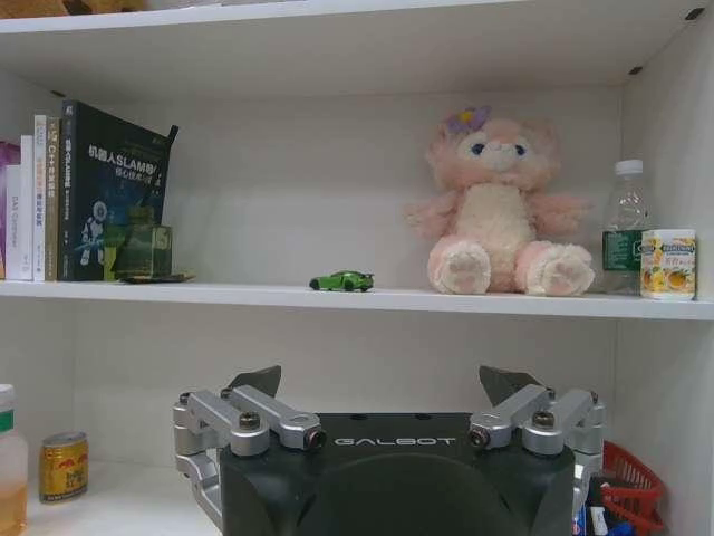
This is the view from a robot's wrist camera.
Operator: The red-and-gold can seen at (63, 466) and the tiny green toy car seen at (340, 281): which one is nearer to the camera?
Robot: The tiny green toy car
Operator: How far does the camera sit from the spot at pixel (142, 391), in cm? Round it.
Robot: 81 centimeters
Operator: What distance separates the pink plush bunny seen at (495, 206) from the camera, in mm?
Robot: 582 millimeters
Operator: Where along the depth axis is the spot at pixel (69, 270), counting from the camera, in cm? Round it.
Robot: 62 centimeters
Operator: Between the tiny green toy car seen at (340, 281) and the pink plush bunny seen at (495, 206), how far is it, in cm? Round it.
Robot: 23 centimeters
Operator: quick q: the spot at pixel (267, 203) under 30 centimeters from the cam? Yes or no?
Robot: No
